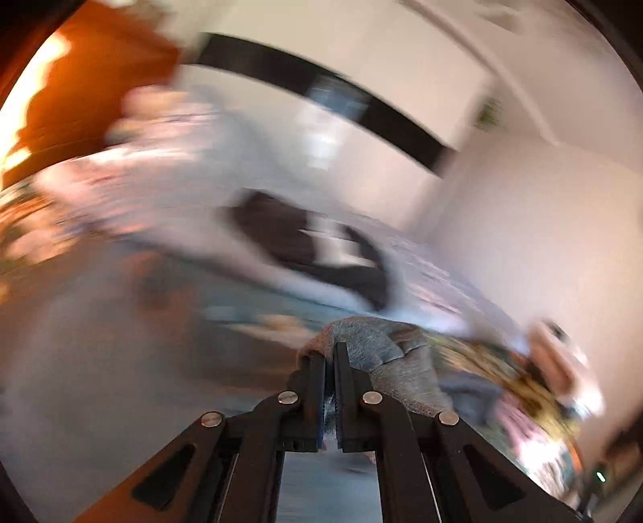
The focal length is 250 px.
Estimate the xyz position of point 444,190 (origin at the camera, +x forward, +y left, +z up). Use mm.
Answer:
(2016, -1112, 861)

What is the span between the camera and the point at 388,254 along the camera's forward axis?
86.3 centimetres

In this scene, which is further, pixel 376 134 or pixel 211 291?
pixel 376 134

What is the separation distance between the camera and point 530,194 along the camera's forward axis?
173.2cm

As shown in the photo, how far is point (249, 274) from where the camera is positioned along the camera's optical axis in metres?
0.441

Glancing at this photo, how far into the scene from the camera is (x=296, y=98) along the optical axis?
49.59 inches

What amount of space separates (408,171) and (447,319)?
4.742ft

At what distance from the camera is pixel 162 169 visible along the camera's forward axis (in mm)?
494

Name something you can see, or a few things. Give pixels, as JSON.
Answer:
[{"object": "wooden headboard", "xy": [100, 101]}]

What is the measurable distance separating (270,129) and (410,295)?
4.484 ft

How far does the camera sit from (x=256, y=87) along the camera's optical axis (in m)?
1.158

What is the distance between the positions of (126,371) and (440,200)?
249.4 centimetres

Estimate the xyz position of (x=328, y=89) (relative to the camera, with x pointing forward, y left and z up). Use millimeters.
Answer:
(1254, -20, 1260)

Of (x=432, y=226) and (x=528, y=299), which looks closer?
(x=528, y=299)

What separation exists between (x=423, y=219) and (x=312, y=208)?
1.679 m

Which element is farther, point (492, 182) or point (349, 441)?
point (492, 182)

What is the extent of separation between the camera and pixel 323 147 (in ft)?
4.891

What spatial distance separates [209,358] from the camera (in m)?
0.281
